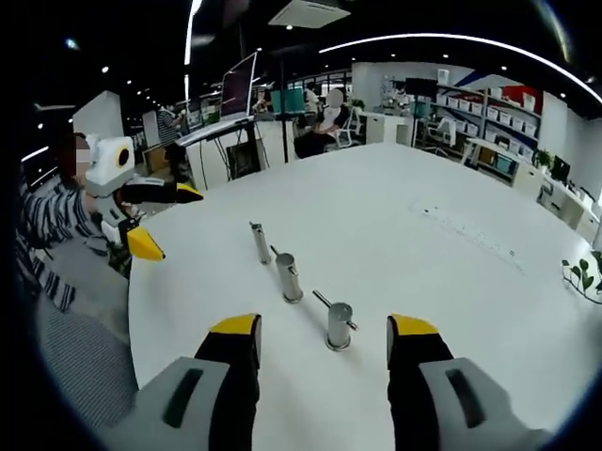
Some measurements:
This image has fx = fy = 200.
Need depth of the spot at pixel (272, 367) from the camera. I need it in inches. 6.4
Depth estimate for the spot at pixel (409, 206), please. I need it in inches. 15.7
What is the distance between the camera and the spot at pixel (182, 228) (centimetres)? 37.2
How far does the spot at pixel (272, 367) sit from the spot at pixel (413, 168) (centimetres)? 68.8
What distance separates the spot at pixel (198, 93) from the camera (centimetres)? 319.8
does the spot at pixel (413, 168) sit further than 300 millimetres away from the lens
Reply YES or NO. YES
